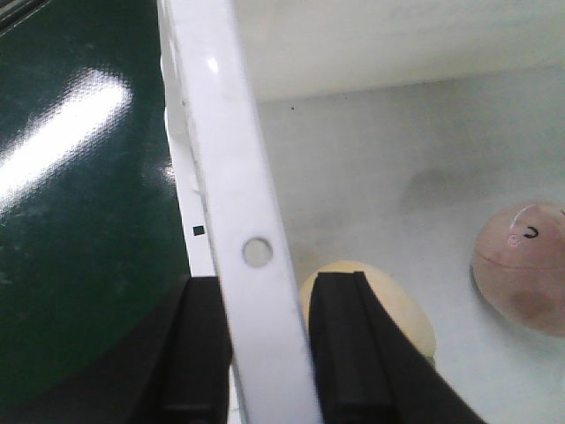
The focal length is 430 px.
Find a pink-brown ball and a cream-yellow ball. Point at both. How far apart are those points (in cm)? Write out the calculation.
Pink-brown ball: at (525, 273), depth ≈ 27.9 cm
Cream-yellow ball: at (402, 308), depth ≈ 25.5 cm
Offset in the image plane ≈ 8.7 cm
Depth offset = 27.9 - 25.5 = 2.4 cm
Straight-line distance = sqrt(offset in the image plane^2 + depth offset^2) = sqrt(8.7^2 + 2.4^2) = 9.0 cm
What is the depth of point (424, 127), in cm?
36.5
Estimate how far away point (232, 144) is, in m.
0.092
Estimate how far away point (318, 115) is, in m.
0.350
